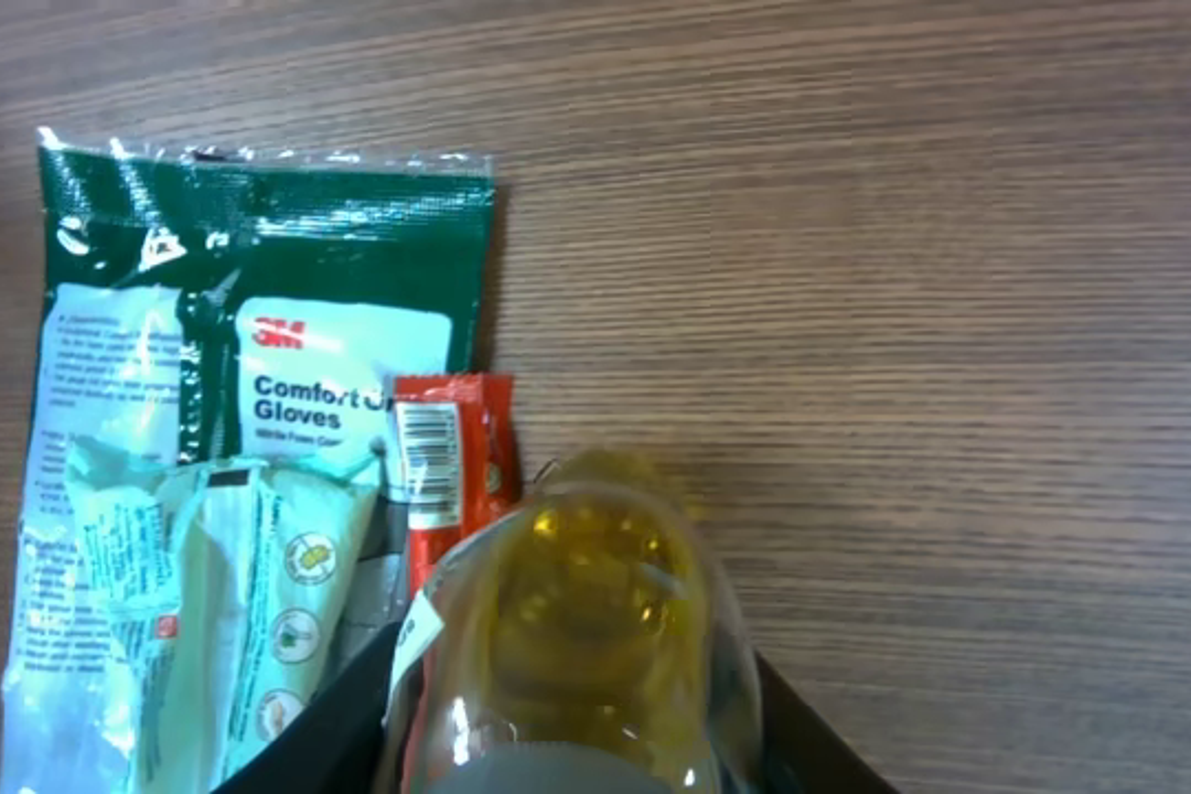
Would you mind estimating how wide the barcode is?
~0.6 inches

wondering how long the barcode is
~1.3 inches

